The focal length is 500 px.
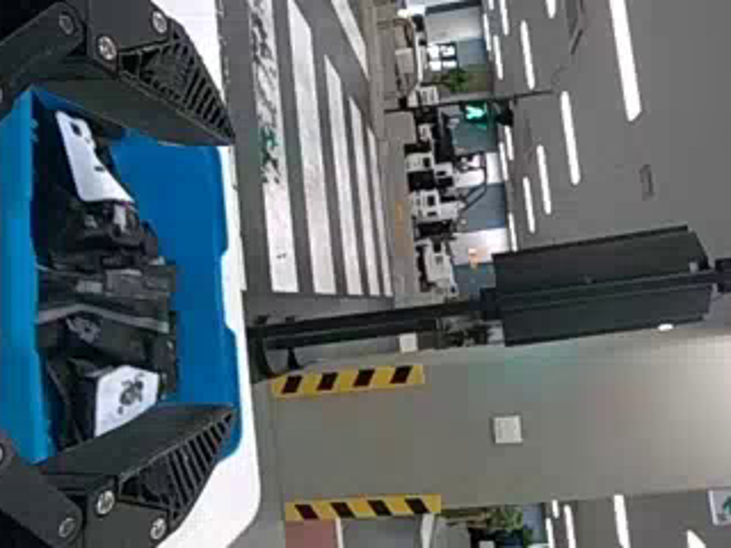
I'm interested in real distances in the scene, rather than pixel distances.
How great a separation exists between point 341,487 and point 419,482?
392 mm

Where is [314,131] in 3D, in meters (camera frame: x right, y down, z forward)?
(-0.400, -1.135, 3.986)

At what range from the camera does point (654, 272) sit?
62.87 inches

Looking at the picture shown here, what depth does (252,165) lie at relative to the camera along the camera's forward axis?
8.982 feet

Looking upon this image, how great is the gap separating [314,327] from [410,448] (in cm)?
101.2

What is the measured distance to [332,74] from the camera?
190.28 inches

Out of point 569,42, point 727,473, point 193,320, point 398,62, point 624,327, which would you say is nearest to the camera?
point 193,320

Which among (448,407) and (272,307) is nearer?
(448,407)

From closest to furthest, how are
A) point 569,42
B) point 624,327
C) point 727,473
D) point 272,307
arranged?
point 624,327 < point 727,473 < point 272,307 < point 569,42

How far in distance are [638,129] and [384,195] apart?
3.71m

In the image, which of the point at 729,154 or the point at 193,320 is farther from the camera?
the point at 729,154

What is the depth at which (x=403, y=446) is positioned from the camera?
2.44 m

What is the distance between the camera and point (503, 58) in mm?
7499

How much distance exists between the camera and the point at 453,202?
7787 mm

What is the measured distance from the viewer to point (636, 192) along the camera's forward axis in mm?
4365

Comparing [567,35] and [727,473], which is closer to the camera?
[727,473]

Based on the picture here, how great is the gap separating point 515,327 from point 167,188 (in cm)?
143.1

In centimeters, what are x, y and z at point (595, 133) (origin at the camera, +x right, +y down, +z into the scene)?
(259.5, -159.3, 536.9)

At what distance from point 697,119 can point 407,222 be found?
467.4 centimetres

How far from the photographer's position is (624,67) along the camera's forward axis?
4.11 metres

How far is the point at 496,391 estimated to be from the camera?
2357mm

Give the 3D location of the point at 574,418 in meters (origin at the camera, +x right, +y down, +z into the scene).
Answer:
(0.991, 0.690, 2.267)

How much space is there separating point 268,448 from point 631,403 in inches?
69.19
